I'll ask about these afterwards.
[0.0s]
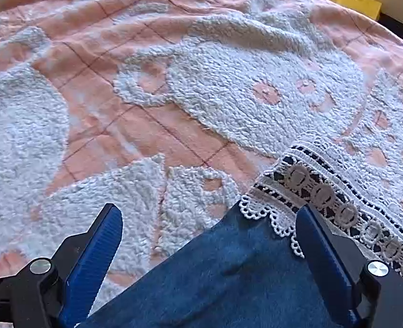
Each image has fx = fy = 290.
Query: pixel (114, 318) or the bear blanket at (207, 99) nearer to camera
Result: Out of pixel (114, 318) and the bear blanket at (207, 99), closest to the camera is pixel (114, 318).
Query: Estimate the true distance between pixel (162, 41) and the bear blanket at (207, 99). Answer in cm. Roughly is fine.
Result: Pixel (162, 41) and the bear blanket at (207, 99) sit about 10 centimetres from each other.
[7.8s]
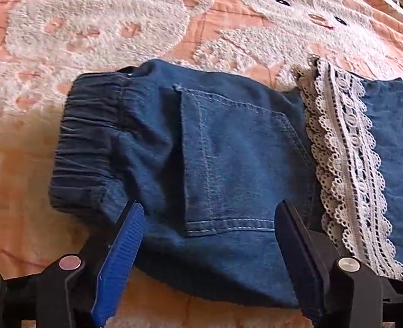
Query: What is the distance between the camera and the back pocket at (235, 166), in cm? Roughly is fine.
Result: From the lens, the back pocket at (235, 166) is about 18 centimetres away.
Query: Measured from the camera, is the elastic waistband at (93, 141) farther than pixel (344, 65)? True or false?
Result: False
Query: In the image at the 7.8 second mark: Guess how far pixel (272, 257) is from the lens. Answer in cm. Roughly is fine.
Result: The range from the camera to pixel (272, 257) is 16 centimetres.
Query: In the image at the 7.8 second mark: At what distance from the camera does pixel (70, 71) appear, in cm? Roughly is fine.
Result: Pixel (70, 71) lies at roughly 24 centimetres from the camera.
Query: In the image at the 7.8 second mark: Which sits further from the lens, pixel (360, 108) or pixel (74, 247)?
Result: Comparing pixel (360, 108) and pixel (74, 247), the more distant object is pixel (360, 108).
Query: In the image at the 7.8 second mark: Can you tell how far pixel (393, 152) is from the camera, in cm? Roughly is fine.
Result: The distance between the camera and pixel (393, 152) comes out to 24 centimetres.
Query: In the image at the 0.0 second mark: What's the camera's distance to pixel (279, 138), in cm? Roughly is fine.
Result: The distance between the camera and pixel (279, 138) comes out to 21 centimetres.
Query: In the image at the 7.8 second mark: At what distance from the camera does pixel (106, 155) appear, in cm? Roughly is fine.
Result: The camera sees pixel (106, 155) at a depth of 15 centimetres.
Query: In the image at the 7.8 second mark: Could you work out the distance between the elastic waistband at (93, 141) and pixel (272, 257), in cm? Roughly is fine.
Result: A straight line from the elastic waistband at (93, 141) to pixel (272, 257) would be 12 centimetres long.
